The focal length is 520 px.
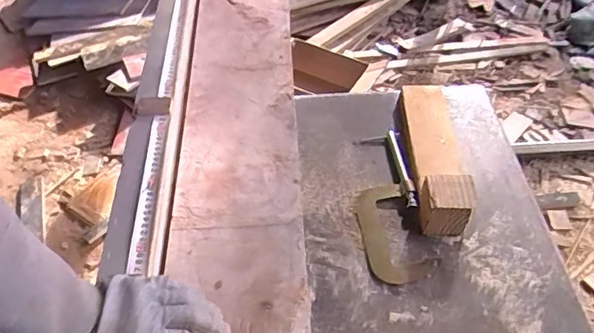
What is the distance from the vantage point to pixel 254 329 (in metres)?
0.592

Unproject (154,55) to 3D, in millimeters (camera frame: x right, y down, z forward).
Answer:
(-235, -183, 852)

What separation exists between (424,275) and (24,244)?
0.443 meters

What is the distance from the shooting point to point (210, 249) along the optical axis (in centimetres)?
66.1

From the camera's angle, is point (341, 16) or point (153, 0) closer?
point (341, 16)

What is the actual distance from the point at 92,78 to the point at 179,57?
117.3 cm

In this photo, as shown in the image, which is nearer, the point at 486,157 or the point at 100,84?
the point at 486,157

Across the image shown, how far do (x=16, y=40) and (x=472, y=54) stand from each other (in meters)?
1.825

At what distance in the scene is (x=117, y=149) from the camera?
1755 millimetres

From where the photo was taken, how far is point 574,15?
2.091m

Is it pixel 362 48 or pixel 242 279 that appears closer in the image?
pixel 242 279

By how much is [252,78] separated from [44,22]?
1661 mm

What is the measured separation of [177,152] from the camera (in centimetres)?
76.6

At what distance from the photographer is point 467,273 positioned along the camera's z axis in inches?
25.56

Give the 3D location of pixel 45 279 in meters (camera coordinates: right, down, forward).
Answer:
(-0.224, 0.101, 0.463)

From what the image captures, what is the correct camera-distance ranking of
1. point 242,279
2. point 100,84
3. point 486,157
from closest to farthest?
1. point 242,279
2. point 486,157
3. point 100,84

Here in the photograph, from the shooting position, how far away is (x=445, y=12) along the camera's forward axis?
2.096 metres

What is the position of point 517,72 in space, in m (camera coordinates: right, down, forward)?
(0.806, -0.343, 1.895)

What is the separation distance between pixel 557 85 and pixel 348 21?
2.625ft

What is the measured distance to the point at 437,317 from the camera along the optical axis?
1.993 ft

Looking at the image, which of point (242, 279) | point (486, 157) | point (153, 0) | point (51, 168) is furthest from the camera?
point (153, 0)

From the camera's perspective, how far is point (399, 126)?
80.9 cm

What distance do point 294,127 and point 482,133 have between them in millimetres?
292
